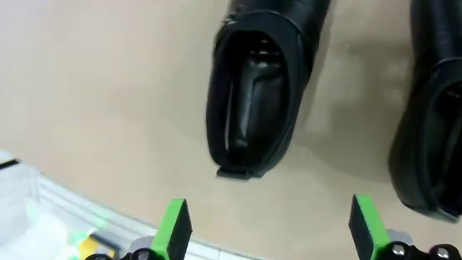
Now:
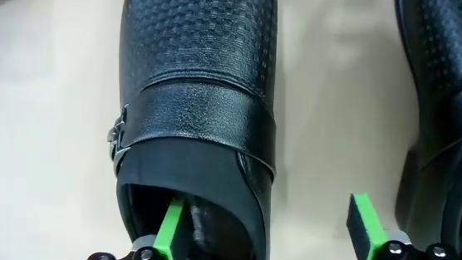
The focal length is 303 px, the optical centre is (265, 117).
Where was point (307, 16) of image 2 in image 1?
[352, 2]
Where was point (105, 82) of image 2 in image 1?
[210, 12]
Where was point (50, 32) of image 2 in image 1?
out of view
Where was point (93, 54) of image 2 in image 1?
out of view
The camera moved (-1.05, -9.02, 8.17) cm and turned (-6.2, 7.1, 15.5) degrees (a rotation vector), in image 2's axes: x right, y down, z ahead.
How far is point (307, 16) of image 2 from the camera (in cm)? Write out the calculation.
Same point in image 1: (352, 2)
Lens distortion: too large to triangulate
Depth ≈ 17.6 cm
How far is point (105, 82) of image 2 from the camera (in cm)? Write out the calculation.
Same point in image 1: (210, 12)
Lens distortion: too large to triangulate
Depth ≈ 18.9 cm
